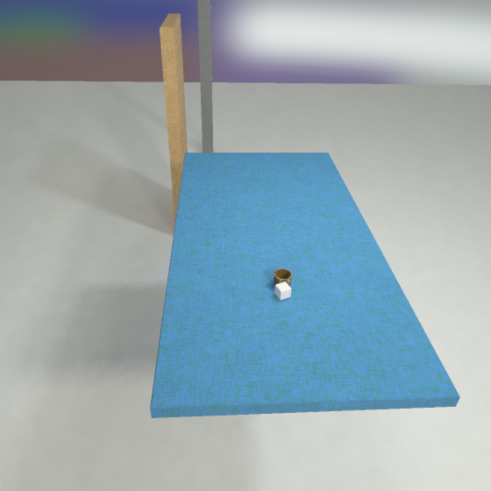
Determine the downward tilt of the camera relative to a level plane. roughly 35°
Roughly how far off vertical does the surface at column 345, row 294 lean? roughly 90°
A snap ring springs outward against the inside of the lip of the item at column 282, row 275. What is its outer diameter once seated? roughly 3.4 cm
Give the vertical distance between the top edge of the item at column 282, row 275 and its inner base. roughly 2.1 cm
